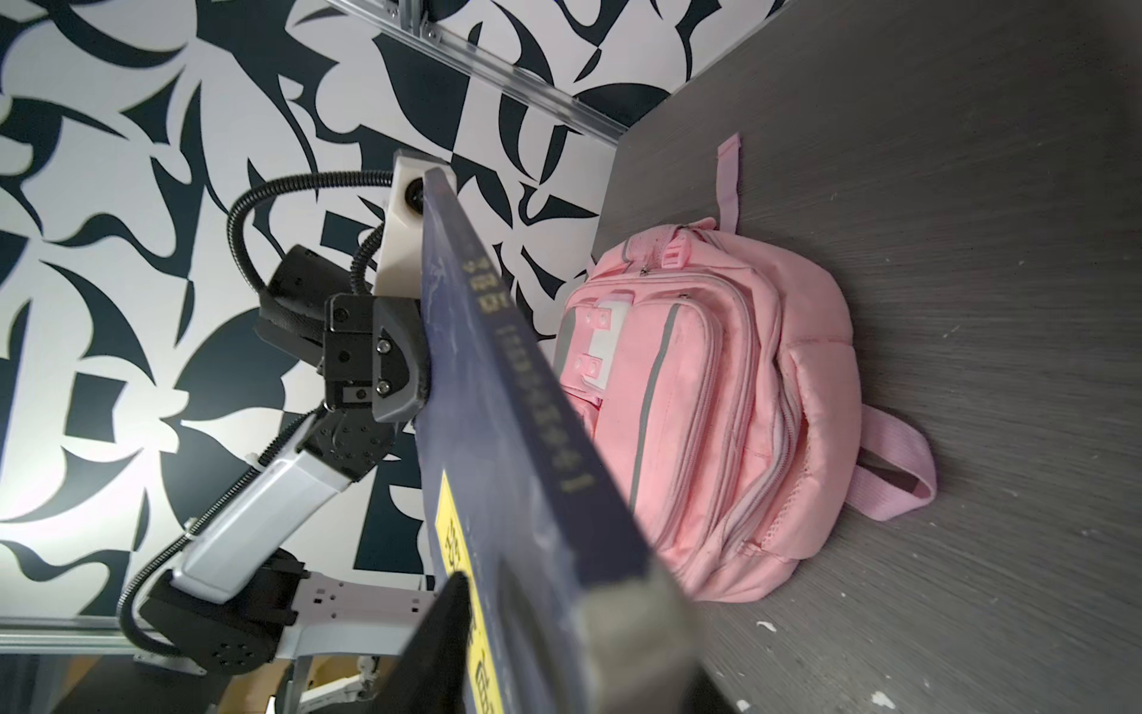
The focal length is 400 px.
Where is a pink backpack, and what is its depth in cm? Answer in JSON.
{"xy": [708, 360], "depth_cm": 30.2}
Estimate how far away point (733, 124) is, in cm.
46.6
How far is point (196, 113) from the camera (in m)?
0.578
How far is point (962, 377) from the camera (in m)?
0.225
